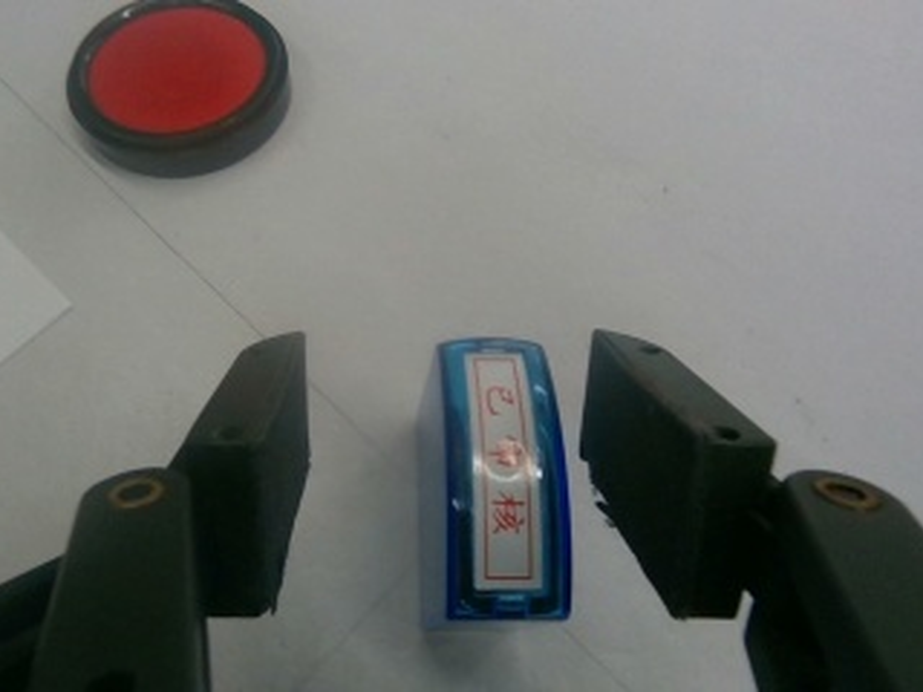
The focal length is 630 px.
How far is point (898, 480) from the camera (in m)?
0.15
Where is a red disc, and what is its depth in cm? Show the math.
Pixel: (177, 64)
Opposite edges: (90, 70), (263, 70)
Span in the image = 263 - 90 = 173 px
Actual span ≈ 5.4 cm
Depth = focal length * actual span / span in the image = 630 * 5.4 / 173 = 19.7 cm
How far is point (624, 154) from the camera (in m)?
0.20
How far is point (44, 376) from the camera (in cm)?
16.5
